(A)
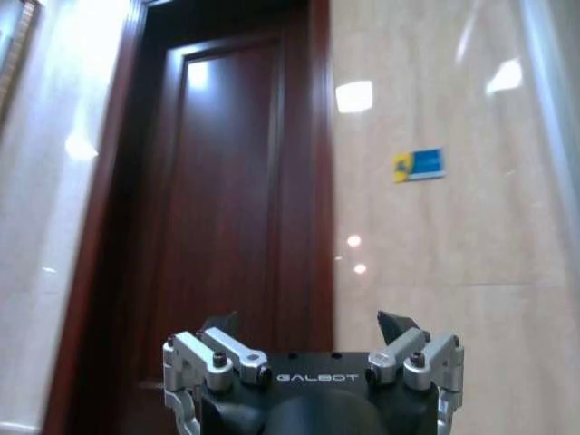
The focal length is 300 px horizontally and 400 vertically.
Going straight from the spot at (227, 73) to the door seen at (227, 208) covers 42.6 centimetres.
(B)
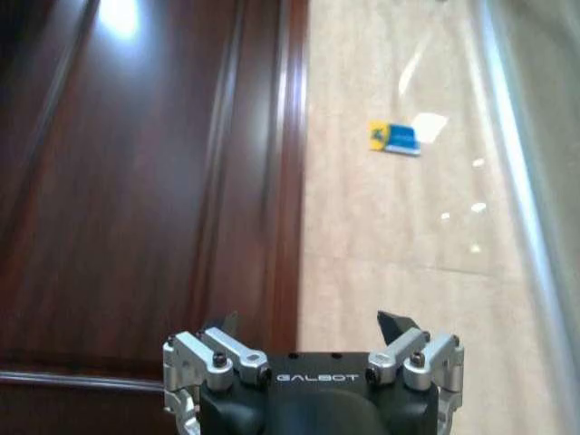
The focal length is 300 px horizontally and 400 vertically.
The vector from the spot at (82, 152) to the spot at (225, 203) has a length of 37.4 centimetres.
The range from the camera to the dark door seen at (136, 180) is 71.5 centimetres.
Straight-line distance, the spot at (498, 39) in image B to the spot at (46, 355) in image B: 124.0 centimetres.
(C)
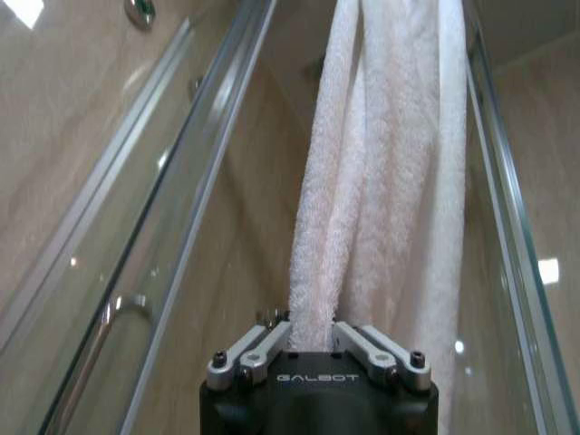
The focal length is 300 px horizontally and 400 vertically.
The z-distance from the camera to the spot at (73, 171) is 71.0 centimetres.
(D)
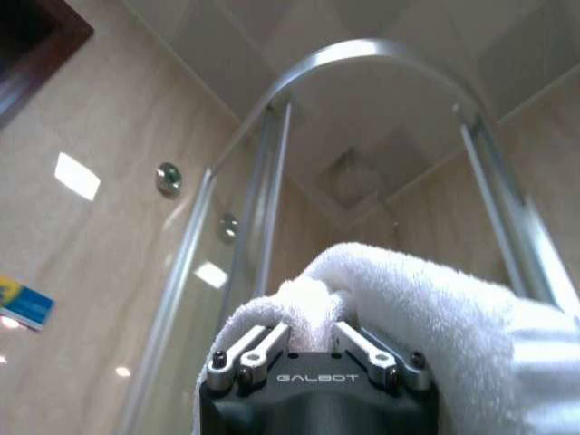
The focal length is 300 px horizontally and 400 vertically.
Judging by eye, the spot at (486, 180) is 74.1 centimetres from the camera.
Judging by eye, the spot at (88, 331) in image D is 74.7 centimetres from the camera.
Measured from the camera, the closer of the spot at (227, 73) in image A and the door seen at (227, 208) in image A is the door seen at (227, 208) in image A.
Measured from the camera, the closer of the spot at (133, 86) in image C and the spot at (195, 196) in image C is the spot at (195, 196) in image C.
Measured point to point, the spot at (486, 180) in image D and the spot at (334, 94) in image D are 70.8 centimetres apart.
